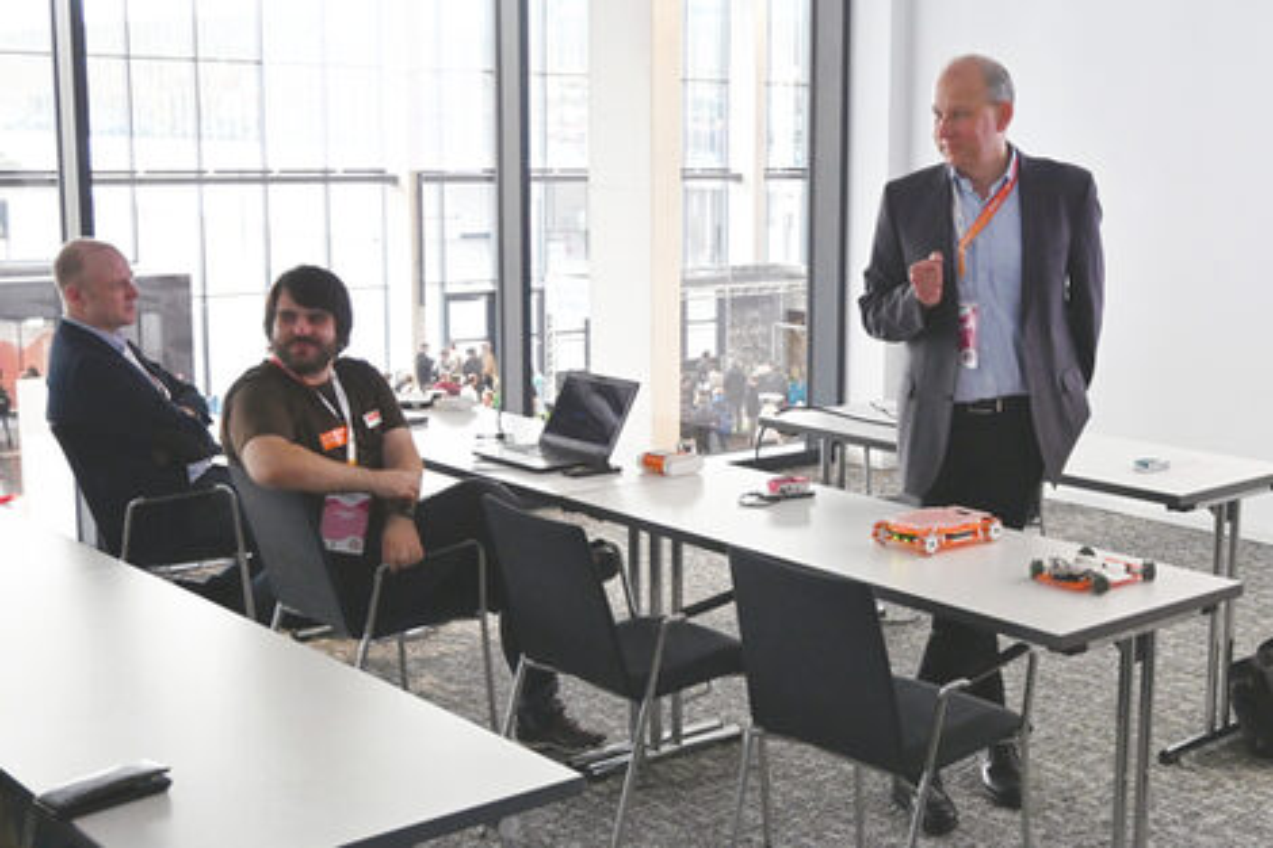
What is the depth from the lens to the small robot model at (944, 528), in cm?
390.4
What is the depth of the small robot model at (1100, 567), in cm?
357.8
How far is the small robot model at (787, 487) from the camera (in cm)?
446.9
